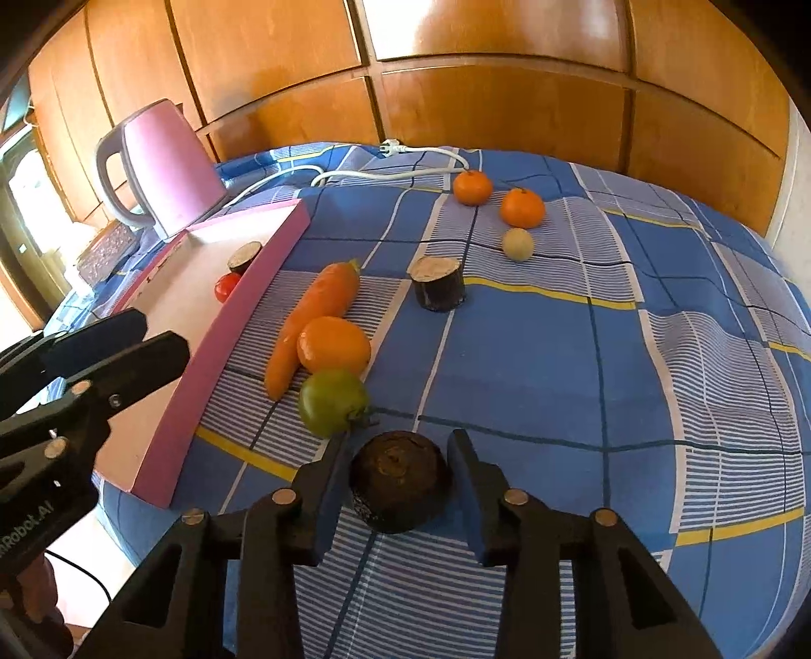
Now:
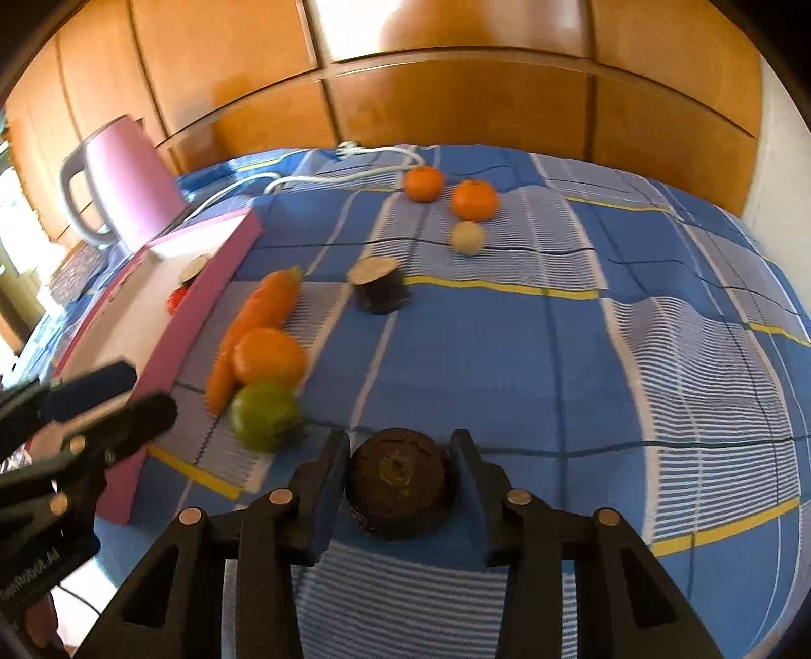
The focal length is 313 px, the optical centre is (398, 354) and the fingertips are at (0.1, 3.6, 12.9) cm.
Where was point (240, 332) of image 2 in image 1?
[303, 319]
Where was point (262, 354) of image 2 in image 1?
[329, 342]
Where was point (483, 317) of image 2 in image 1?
[535, 320]
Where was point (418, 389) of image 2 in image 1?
[478, 383]
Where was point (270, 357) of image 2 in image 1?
[337, 346]
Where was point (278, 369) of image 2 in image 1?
[345, 358]
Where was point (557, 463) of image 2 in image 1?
[601, 456]
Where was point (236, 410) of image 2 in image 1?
[306, 396]
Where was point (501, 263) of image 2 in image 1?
[548, 271]
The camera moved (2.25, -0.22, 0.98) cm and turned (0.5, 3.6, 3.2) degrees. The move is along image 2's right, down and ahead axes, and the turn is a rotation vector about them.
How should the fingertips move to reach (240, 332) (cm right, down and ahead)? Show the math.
Same point in image 1: (303, 319)
Lens distortion: too large to triangulate
Depth by eye ~ 16.2 cm
Right of the camera ~ -9.0 cm
Down from the camera ~ -1.2 cm
From the fingertips = (right, down, depth) - fingertips = (-9.0, -1.2, 16.2) - (0.1, 3.6, 12.9) = (-9.1, -4.8, 3.3) cm
Would closing now pinch that exact spot? no
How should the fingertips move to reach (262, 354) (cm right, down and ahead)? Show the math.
Same point in image 1: (329, 342)
Lens distortion: too large to triangulate
Depth by eye ~ 14.4 cm
Right of the camera ~ -6.7 cm
Down from the camera ~ 0.0 cm
From the fingertips = (right, down, depth) - fingertips = (-6.7, 0.0, 14.4) - (0.1, 3.6, 12.9) = (-6.8, -3.6, 1.5) cm
Would closing now pinch that exact spot? no
